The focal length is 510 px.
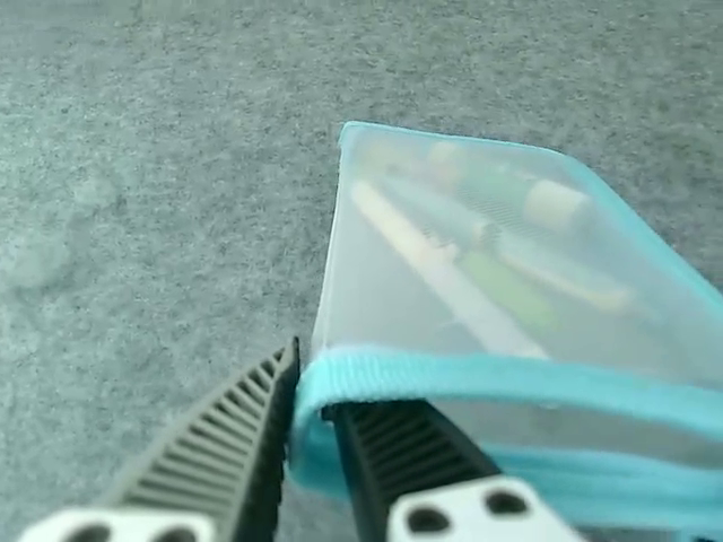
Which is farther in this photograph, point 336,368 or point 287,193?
point 287,193

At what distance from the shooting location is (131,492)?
0.080 meters

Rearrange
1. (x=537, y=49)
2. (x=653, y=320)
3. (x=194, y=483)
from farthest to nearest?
(x=537, y=49) → (x=653, y=320) → (x=194, y=483)

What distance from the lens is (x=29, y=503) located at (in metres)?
0.195

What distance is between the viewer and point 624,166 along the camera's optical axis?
24.9 cm

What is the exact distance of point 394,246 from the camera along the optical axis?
222 mm

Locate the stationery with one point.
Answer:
(484, 258)

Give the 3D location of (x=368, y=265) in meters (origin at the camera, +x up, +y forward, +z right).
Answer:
(0.005, 0.218, 0.004)

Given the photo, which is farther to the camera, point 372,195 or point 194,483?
point 372,195

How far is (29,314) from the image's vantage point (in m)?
0.226

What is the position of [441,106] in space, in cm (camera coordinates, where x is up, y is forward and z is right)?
(8.9, 26.6, 4.2)

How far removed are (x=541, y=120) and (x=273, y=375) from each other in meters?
0.209

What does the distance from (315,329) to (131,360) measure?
80mm

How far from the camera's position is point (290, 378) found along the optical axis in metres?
0.119

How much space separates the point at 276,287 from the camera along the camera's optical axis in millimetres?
228

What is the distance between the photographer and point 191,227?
0.242 meters

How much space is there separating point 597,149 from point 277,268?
0.167m
